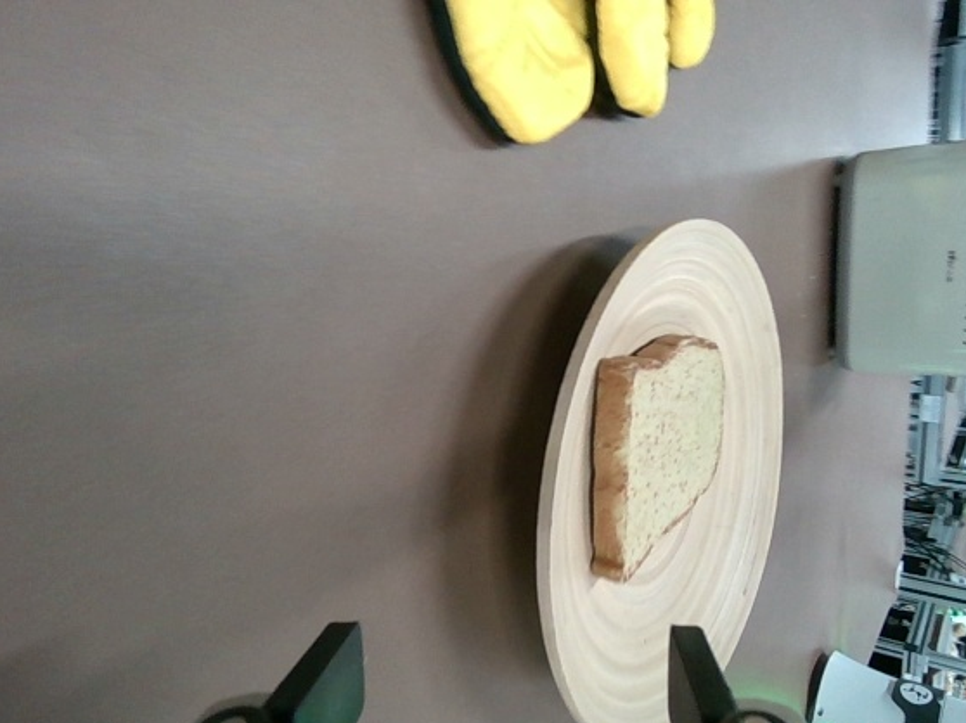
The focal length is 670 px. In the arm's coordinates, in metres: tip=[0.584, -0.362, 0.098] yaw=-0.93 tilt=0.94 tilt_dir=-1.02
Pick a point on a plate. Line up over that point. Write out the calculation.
Plate: pixel (691, 281)
Where the gripper would land: (275, 583)
Gap right in the image ≈ 0.251 m
Gap up in the image ≈ 0.105 m
Image right, in the arm's axes = (cos(yaw), sin(yaw)) = (cos(-0.93), sin(-0.93)) = (0.598, -0.802)
Image up, in the arm's axes = (-sin(yaw), cos(yaw)) = (0.802, 0.598)
Move = gap right × image right + gap up × image up = 0.251 × (0.598, -0.802) + 0.105 × (0.802, 0.598) = (0.234, -0.139) m
Goal = tip + move = (0.584, -0.362) + (0.234, -0.139) = (0.818, -0.501) m
Length of the move = √(0.234² + (-0.139)²) = 0.272 m
Lined up before the move (within 0.02 m)? 0.272 ≥ 0.02, so no
